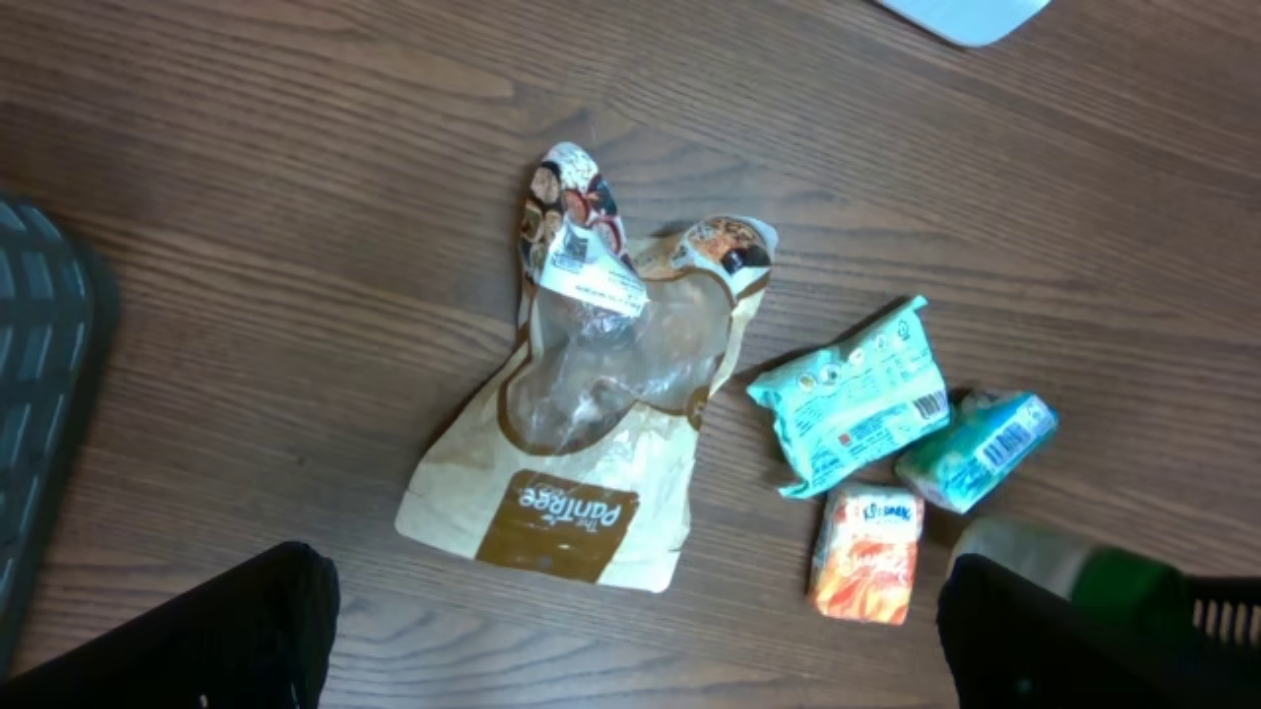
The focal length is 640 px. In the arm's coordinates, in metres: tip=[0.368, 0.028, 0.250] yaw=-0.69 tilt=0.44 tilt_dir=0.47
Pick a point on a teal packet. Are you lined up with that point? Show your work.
Teal packet: pixel (856, 394)
Spot straight below the gripper: (546, 401)
Gap right in the picture ≈ 0.169 m
Gap up in the picture ≈ 0.001 m
Picture right, in the arm's axes = (cos(yaw), sin(yaw)) = (cos(-0.69), sin(-0.69)) = (0.771, -0.637)
Picture up, in the arm's axes = (-sin(yaw), cos(yaw)) = (0.637, 0.771)
Move = gap right · picture right + gap up · picture up = 0.169 · (0.771, -0.637) + 0.001 · (0.637, 0.771) = (0.131, -0.107) m
Target = tip + move = (0.368, 0.028) + (0.131, -0.107) = (0.499, -0.079) m
Length of the move = √(0.131² + (-0.107)²) = 0.169 m
Lined up (within 0.02 m)? 0.169 ≥ 0.02, so no
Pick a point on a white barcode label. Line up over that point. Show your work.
White barcode label: pixel (930, 404)
Spot straight below the gripper: (546, 401)
Gap right in the picture ≈ 0.216 m
Gap up in the picture ≈ -0.006 m
Picture right, in the arm's axes = (cos(yaw), sin(yaw)) = (cos(-0.69), sin(-0.69)) = (0.771, -0.637)
Picture up, in the arm's axes = (-sin(yaw), cos(yaw)) = (0.637, 0.771)
Move = gap right · picture right + gap up · picture up = 0.216 · (0.771, -0.637) + (-0.006) · (0.637, 0.771) = (0.163, -0.142) m
Target = tip + move = (0.368, 0.028) + (0.163, -0.142) = (0.531, -0.114) m
Length of the move = √(0.163² + (-0.142)²) = 0.216 m
Already lined up (within 0.02 m)? 0.216 ≥ 0.02, so no
